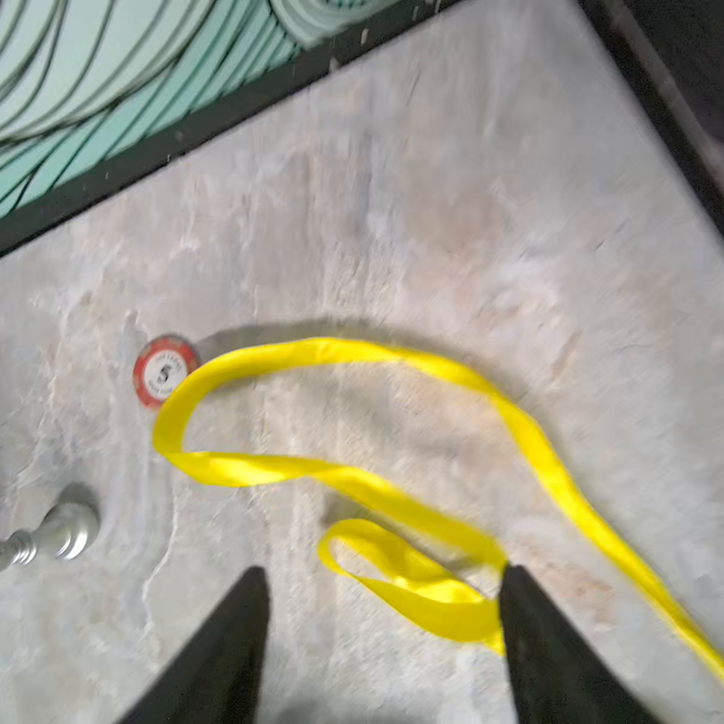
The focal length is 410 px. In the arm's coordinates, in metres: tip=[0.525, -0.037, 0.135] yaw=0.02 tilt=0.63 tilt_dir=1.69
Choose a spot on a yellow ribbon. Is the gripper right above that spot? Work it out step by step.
Yellow ribbon: at (347, 475)
Spot straight below the gripper: (394, 499)
Error right in the picture ≈ -0.026 m
Error up in the picture ≈ 0.012 m
Picture right, in the arm's axes = (cos(yaw), sin(yaw)) = (cos(0.02), sin(0.02)) = (1.000, 0.020)
Picture up, in the arm's axes = (-sin(yaw), cos(yaw)) = (-0.020, 1.000)
Move = error right × picture right + error up × picture up = -0.026 × (1.000, 0.020) + 0.012 × (-0.020, 1.000) = (-0.026, 0.011) m
New position = tip + move = (0.525, -0.037) + (-0.026, 0.011) = (0.499, -0.026) m
Distance to move = √((-0.026)² + 0.011²) = 0.028 m
Lined up (within 0.02 m)? 0.028 ≥ 0.02, so no
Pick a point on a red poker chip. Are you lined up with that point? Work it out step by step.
Red poker chip: at (164, 373)
Spot straight below the gripper: (394, 499)
Error right in the picture ≈ -0.137 m
Error up in the picture ≈ 0.065 m
Picture right, in the arm's axes = (cos(yaw), sin(yaw)) = (cos(0.02), sin(0.02)) = (1.000, 0.020)
Picture up, in the arm's axes = (-sin(yaw), cos(yaw)) = (-0.020, 1.000)
Move = error right × picture right + error up × picture up = -0.137 × (1.000, 0.020) + 0.065 × (-0.020, 1.000) = (-0.138, 0.062) m
New position = tip + move = (0.525, -0.037) + (-0.138, 0.062) = (0.387, 0.025) m
Distance to move = √((-0.138)² + 0.062²) = 0.151 m
Lined up (within 0.02 m)? 0.151 ≥ 0.02, so no
